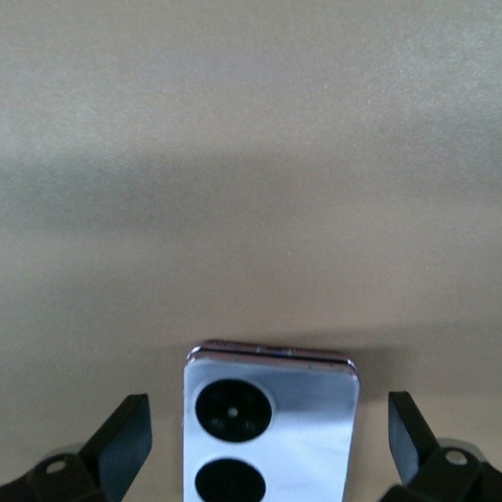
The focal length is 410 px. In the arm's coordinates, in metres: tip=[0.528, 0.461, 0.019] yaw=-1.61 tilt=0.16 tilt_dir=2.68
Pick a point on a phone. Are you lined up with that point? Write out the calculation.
Phone: at (271, 410)
Spot straight below the gripper: (270, 397)
Gap right in the picture ≈ 0.000 m
Gap up in the picture ≈ -0.006 m
Picture right, in the arm's axes = (cos(yaw), sin(yaw)) = (cos(-1.61), sin(-1.61)) = (-0.039, -0.999)
Picture up, in the arm's axes = (-sin(yaw), cos(yaw)) = (0.999, -0.039)
Move = gap right × picture right + gap up × picture up = 0.000 × (-0.039, -0.999) + (-0.006) × (0.999, -0.039) = (-0.006, 0.000) m
New position = tip + move = (0.528, 0.461) + (-0.006, 0.000) = (0.522, 0.461) m
Length of the move = √((-0.006)² + 0.000²) = 0.006 m
Lined up (within 0.02 m)? 0.006 < 0.02, so yes
